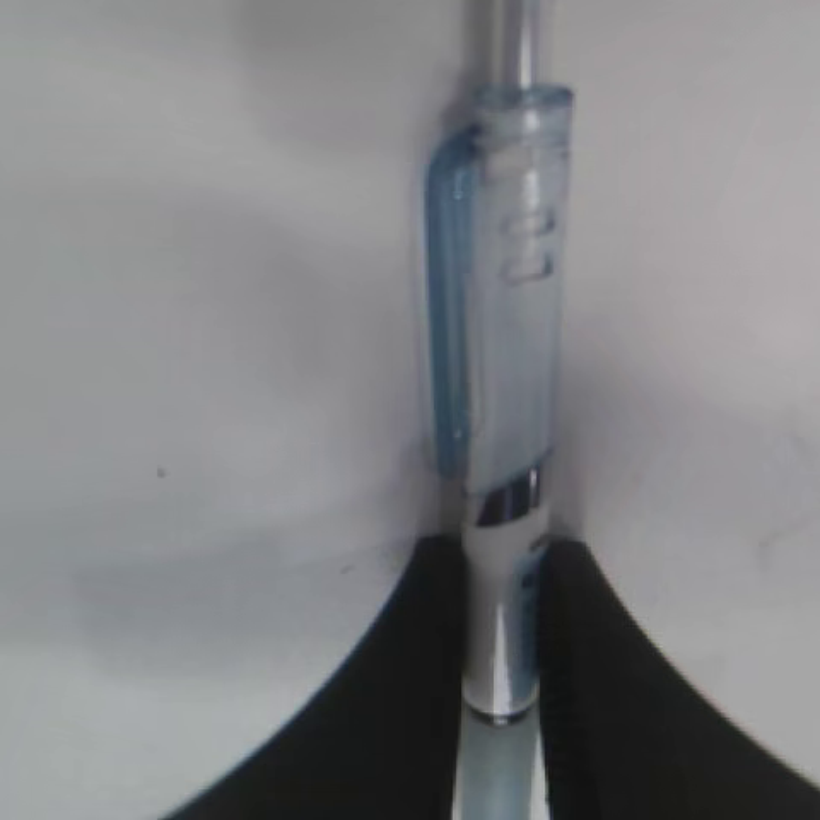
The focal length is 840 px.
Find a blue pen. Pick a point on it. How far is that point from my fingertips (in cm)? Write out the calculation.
Where the fingertips would meet: pixel (501, 603), depth ≈ 12.0 cm
Blue pen: pixel (497, 175), depth ≈ 8.6 cm
Ahead = object depth - fingertip depth = 8.6 - 12.0 = -3.4 cm
Right of the fingertips ≈ -0.1 cm
Down from the fingertips ≈ -5.3 cm
Straight-line distance = √(ahead² + right² + down²) = √((-3.4)² + (-0.1)² + (-5.3)²) = 6.3 cm
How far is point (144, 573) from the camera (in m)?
0.110
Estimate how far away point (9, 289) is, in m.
0.092
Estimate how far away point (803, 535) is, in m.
0.119
